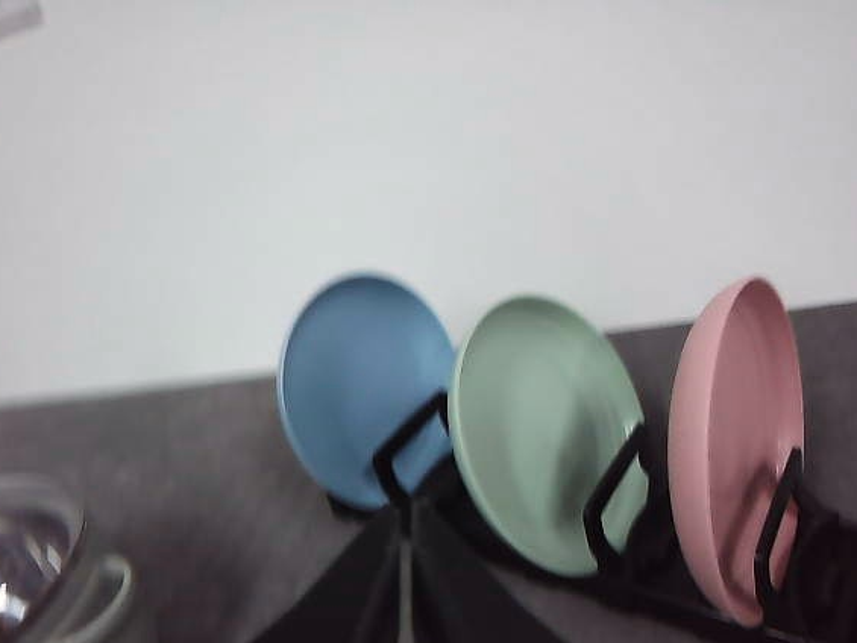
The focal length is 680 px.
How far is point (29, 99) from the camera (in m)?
0.80
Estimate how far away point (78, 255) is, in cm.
89.0
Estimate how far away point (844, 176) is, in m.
0.66
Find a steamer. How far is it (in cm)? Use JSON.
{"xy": [11, 601], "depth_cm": 52.2}
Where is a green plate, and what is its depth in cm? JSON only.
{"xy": [543, 434], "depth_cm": 50.5}
